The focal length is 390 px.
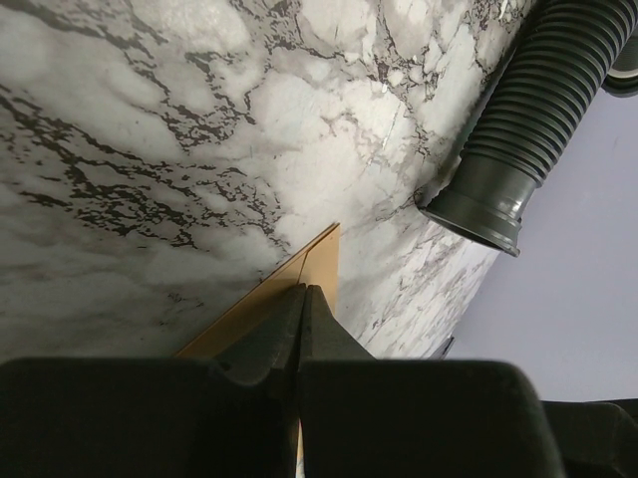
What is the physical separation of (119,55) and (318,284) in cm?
11.4

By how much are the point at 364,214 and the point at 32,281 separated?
0.397ft

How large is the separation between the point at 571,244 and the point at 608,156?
0.167 meters

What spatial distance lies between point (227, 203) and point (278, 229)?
0.026m

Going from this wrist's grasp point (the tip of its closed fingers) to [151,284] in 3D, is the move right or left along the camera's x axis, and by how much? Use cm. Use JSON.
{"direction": "left", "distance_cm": 3.4}

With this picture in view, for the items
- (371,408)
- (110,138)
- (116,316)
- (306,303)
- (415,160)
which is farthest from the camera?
(415,160)

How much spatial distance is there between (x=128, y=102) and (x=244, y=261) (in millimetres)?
59

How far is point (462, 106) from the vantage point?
19.2 cm

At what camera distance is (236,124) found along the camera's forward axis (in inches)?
3.44

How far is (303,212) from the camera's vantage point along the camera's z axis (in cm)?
12.8

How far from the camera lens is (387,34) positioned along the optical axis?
114 mm

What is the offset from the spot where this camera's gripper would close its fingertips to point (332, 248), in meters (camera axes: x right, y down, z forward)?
(0.011, -0.017, 0.007)

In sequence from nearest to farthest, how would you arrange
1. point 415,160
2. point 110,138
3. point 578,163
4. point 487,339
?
point 110,138
point 415,160
point 578,163
point 487,339

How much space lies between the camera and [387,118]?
0.457 feet

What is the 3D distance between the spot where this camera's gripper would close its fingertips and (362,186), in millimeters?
47

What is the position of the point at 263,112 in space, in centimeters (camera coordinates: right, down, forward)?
(-1.4, -3.1, 9.2)

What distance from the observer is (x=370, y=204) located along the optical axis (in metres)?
0.166

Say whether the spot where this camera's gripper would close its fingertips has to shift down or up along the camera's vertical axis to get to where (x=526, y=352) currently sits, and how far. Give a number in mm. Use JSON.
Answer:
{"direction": "down", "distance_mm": 203}

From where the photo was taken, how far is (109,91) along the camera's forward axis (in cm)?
6.3

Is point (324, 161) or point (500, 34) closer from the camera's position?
point (324, 161)

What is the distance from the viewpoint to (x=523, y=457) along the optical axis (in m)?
0.030

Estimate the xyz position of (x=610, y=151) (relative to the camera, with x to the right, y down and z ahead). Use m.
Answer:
(0.515, -0.165, 0.691)

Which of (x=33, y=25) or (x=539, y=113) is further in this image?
(x=539, y=113)

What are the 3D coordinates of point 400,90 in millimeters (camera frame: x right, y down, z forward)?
(27, -54, 137)

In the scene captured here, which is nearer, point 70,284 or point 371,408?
point 371,408

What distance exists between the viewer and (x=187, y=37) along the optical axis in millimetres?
68
